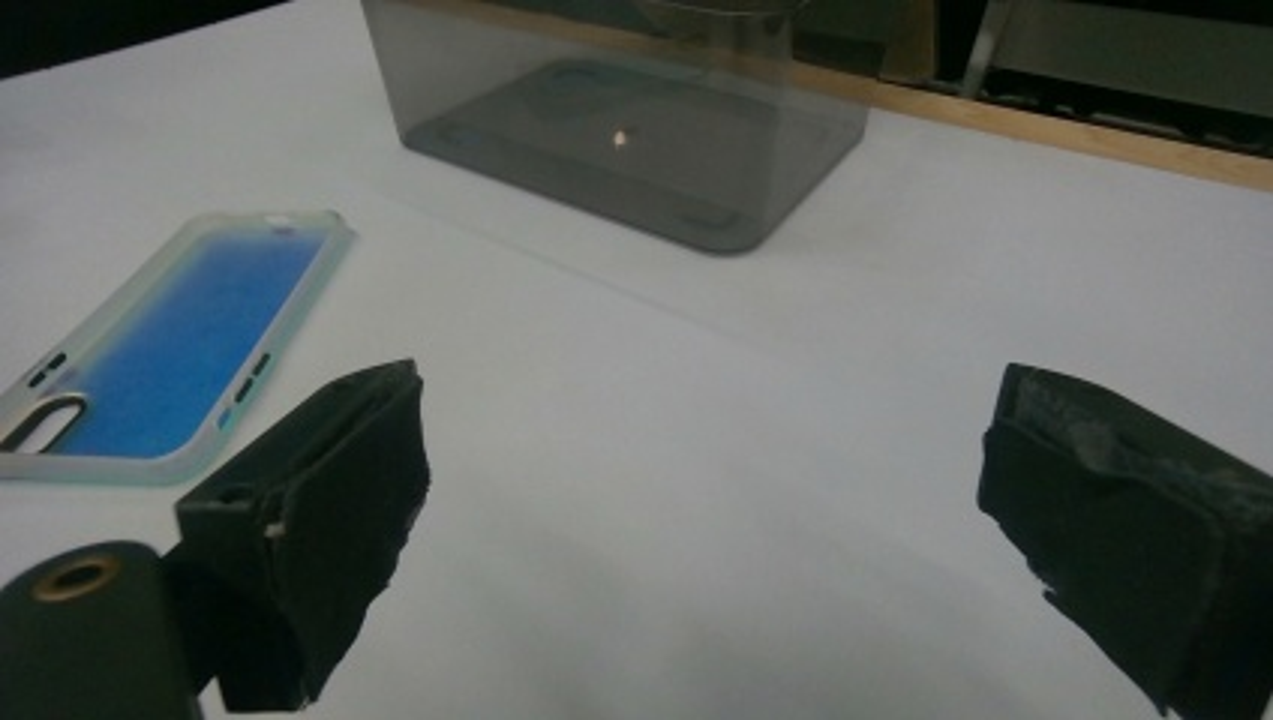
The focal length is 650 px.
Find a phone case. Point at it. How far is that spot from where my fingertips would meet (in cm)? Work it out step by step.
Where the fingertips would meet: pixel (686, 409), depth ≈ 11.2 cm
Phone case: pixel (121, 412), depth ≈ 22.0 cm
Ahead = object depth - fingertip depth = 22.0 - 11.2 = 10.8 cm
Right of the fingertips ≈ -18.4 cm
Down from the fingertips ≈ 0.9 cm
Straight-line distance = sqrt(ahead^2 + right^2 + down^2) = sqrt(10.8^2 + (-18.4)^2 + 0.9^2) = 21.4 cm
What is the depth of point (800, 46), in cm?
24.2
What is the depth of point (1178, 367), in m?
0.23
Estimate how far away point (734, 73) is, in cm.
23.1
